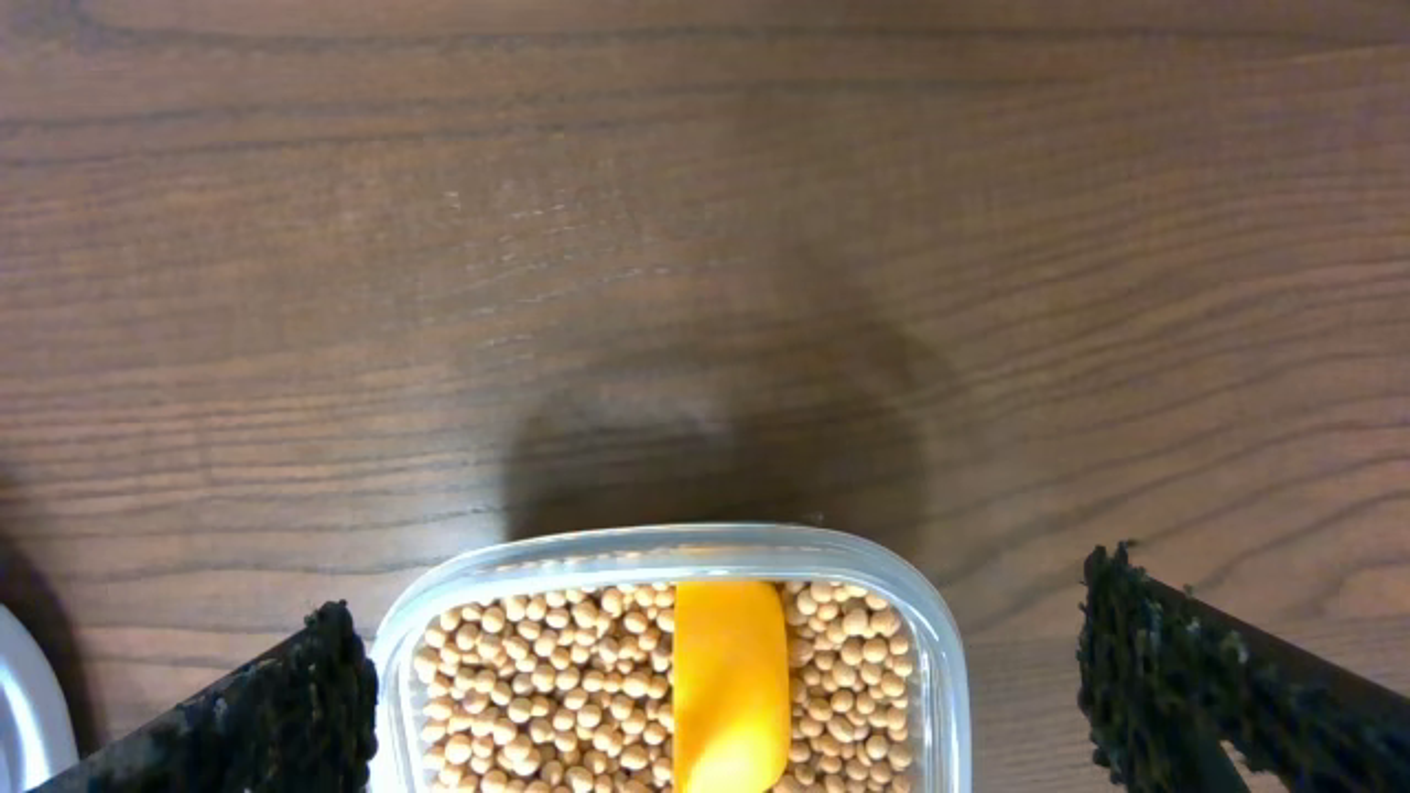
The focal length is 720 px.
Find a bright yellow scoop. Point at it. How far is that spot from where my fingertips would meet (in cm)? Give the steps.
Where the fingertips would meet: pixel (697, 655), depth ~ 9.5 cm
Bright yellow scoop: pixel (732, 639), depth ~ 18.8 cm
Forward = object depth - fingertip depth = 18.8 - 9.5 = 9.3 cm
Right of the fingertips ~ 0.9 cm
Down from the fingertips ~ 3.0 cm
Straight-line distance = sqrt(forward**2 + right**2 + down**2) = sqrt(9.3**2 + 0.9**2 + 3.0**2) = 9.8 cm
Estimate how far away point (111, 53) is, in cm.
23.3
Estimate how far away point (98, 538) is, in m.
0.26
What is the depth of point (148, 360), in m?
0.25
